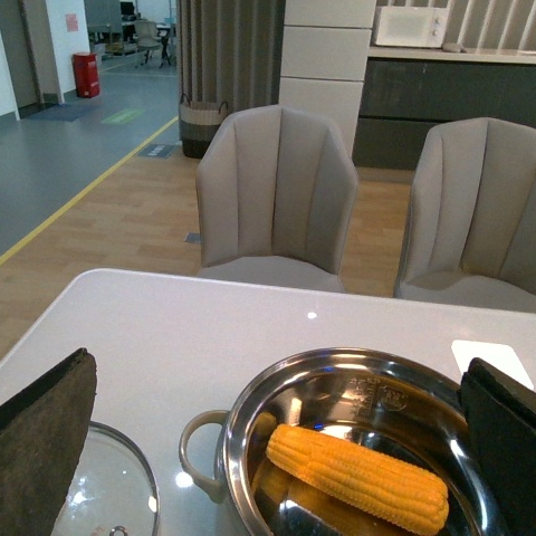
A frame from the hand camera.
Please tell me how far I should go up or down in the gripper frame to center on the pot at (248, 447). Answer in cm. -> down 23.5
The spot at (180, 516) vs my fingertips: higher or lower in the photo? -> lower
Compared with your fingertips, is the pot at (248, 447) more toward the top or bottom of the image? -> bottom
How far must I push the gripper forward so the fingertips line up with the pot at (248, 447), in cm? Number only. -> 16.7
